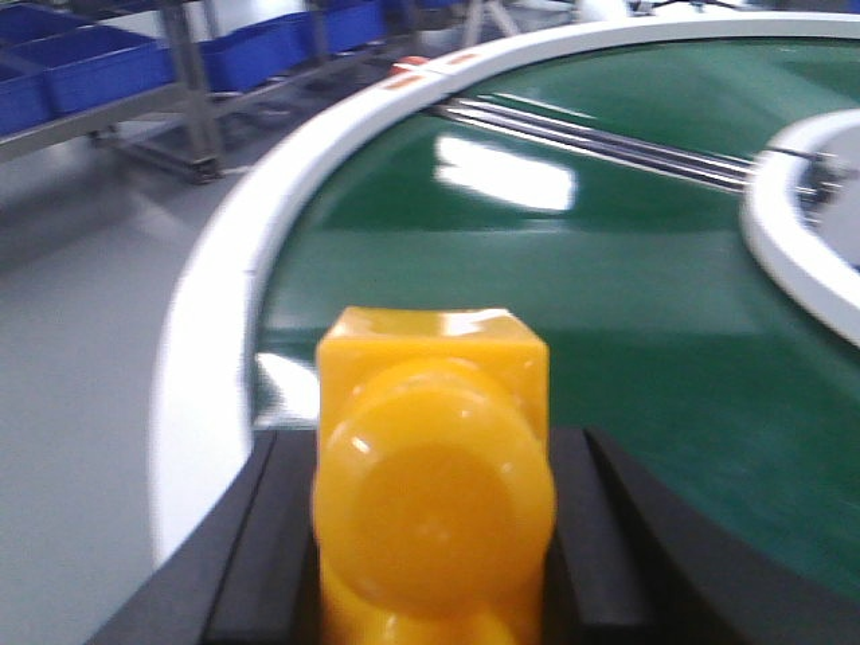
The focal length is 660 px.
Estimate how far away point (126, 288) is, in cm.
207.2
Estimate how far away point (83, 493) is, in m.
1.440
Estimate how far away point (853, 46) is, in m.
1.291
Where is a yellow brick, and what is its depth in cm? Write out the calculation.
Pixel: (433, 464)
Opposite edges: (315, 475), (552, 475)
Size in the image = 552 - 315 = 237 px
Physical size ≈ 3.0 cm
Distance from the camera = focal length · physical size / size in the image = 660 · 3.0 / 237 = 8.4 cm
